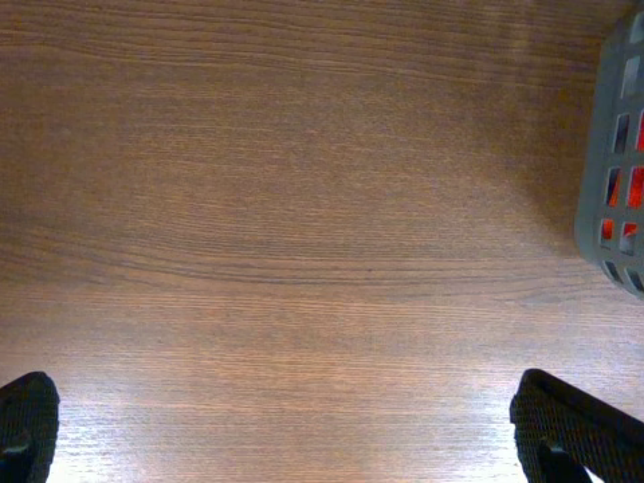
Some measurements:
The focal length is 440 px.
depth from camera for the surface at (608, 260)
Roughly is fine.

About 326 mm

depth from camera for the surface at (314, 134)
Roughly is fine.

About 333 mm

depth from camera for the surface at (278, 240)
Roughly is fine.

About 341 mm

depth from camera for the surface at (489, 293)
Roughly is fine.

About 362 mm

